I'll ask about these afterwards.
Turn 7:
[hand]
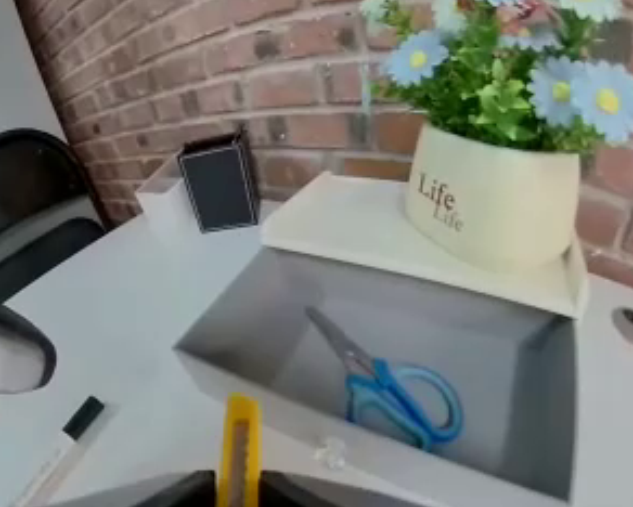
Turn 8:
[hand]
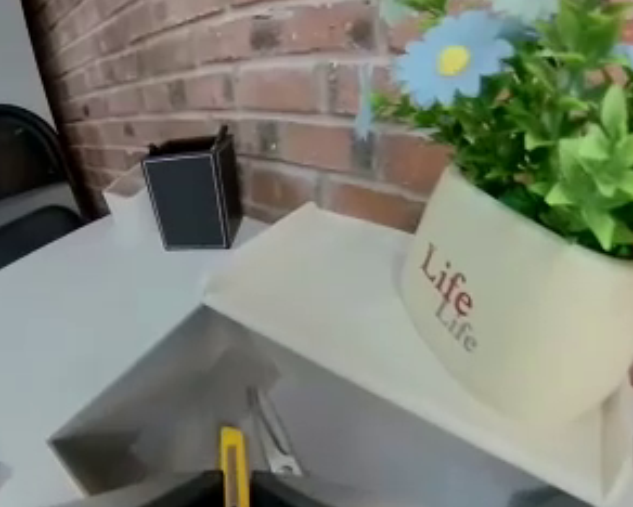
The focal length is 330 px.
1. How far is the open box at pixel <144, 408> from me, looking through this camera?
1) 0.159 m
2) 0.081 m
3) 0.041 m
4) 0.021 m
1
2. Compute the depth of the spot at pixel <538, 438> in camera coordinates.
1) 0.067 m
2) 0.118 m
2
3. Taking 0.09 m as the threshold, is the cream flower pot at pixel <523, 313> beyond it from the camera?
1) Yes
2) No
1
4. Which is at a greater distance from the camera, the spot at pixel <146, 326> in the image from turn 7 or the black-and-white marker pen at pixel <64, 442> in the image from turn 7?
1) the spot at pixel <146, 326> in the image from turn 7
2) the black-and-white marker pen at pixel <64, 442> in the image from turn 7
1
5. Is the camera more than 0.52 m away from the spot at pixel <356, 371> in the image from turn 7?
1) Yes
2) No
2
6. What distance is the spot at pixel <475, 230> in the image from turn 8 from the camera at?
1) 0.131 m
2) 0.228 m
1
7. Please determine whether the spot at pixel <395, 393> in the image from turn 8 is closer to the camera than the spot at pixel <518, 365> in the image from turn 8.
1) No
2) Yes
1
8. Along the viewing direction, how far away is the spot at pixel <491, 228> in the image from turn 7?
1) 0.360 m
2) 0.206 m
2
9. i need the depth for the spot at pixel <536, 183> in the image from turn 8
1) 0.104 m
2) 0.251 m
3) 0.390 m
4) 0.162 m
1
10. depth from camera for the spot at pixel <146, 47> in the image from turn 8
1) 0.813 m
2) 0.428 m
2
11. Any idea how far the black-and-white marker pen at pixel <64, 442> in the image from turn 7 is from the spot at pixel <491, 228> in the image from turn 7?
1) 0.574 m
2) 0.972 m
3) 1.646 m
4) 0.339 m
4
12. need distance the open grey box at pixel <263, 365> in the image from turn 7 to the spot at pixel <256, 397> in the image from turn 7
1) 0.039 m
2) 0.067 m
2
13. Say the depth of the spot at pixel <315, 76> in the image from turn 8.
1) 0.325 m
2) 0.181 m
1
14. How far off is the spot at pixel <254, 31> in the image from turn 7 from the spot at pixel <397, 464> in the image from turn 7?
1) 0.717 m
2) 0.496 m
2
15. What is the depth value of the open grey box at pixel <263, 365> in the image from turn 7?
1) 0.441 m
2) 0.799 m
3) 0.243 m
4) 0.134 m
3
